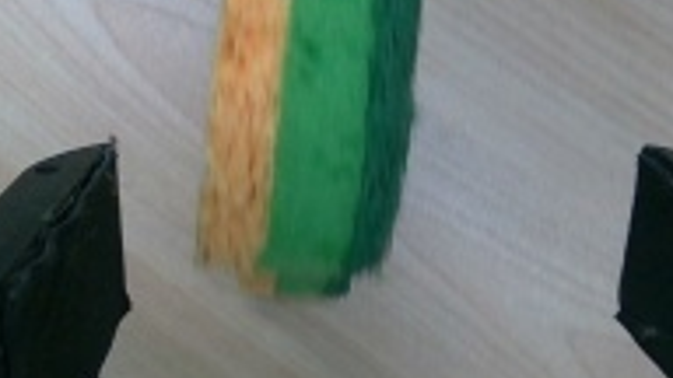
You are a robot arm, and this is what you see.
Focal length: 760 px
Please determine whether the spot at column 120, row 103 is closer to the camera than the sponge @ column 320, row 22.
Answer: no
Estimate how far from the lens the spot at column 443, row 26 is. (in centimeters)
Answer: 19.9 centimeters
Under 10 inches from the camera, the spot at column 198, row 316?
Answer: yes
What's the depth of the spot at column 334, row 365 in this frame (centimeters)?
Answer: 18.8 centimeters
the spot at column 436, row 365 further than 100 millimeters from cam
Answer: yes
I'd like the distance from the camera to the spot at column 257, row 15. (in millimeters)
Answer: 102 millimeters
